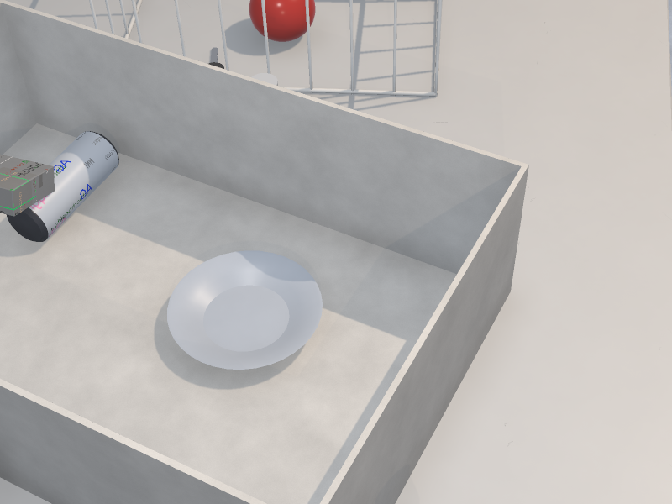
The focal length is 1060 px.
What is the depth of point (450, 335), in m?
0.873
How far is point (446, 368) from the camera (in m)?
0.901
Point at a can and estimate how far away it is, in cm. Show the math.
Position in the image: (69, 185)
Edge pixels: (18, 232), (108, 140)
Size in pixels = √((108 - 18)² + (232 - 140)²) = 129 px
True size ≈ 13.9 cm
Depth = focal length × true size / size in pixels = 1060 × 13.9 / 129 = 114.2 cm
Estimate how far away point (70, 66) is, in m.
1.145
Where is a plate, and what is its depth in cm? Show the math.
Position in the image: (244, 310)
Edge pixels: (167, 309), (322, 309)
Size in pixels = 322 - 167 = 155 px
True size ≈ 15.0 cm
Depth = focal length × true size / size in pixels = 1060 × 15.0 / 155 = 102.6 cm
